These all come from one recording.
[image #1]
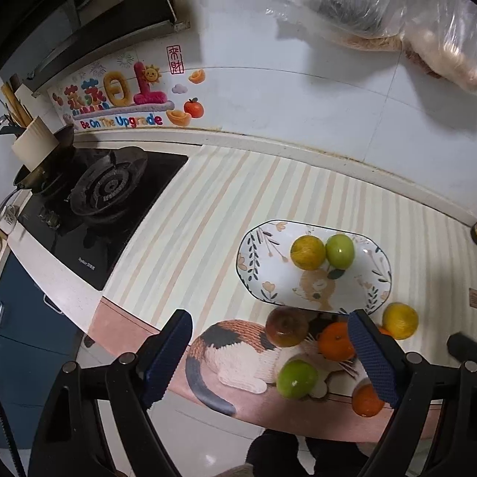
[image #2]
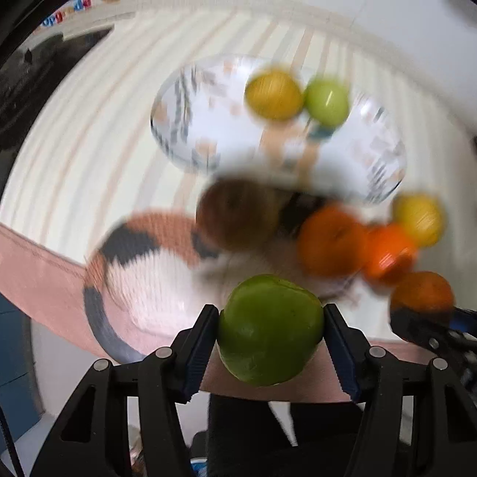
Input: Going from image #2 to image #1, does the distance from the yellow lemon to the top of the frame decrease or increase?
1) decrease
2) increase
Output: 2
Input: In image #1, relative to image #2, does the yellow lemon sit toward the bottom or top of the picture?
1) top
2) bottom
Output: 2
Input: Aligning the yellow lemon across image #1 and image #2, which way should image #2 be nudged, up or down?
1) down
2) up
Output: 1
